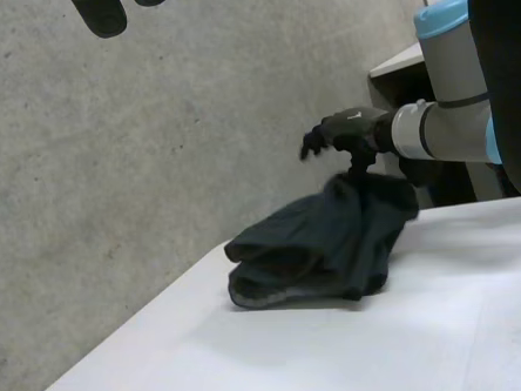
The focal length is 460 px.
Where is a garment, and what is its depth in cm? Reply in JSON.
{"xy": [320, 242], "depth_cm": 53.4}
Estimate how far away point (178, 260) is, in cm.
84.1
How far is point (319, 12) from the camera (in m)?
1.506
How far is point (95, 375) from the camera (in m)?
0.598
